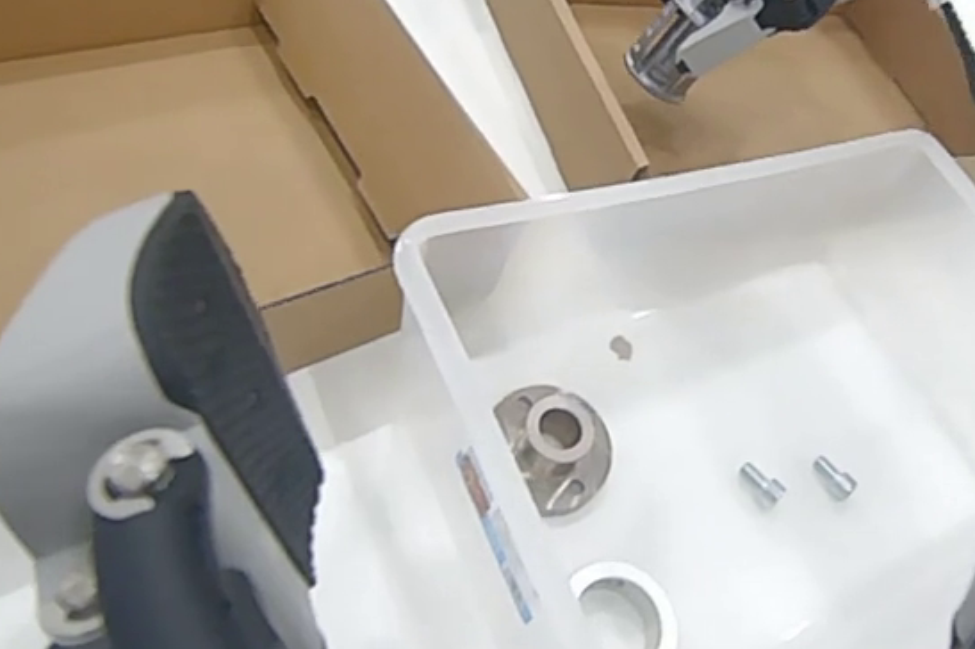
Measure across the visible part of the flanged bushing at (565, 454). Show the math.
Physical size ≈ 5.6 cm
Edge pixels: (532, 385), (588, 503)
Apparent size = √((588 − 532)² + (503 − 385)²) = 131 px
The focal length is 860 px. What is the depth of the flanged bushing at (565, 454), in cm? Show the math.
Distance from the camera = focal length × physical size ÷ apparent size = 860 × 5.6 ÷ 131 = 36.8 cm
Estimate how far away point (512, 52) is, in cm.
51.9
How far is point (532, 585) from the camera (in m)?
0.255
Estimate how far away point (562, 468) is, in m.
0.363
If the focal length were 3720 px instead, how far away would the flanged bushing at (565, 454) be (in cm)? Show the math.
Distance from the camera = focal length × physical size ÷ apparent size = 3720 × 5.6 ÷ 131 = 159.0 cm
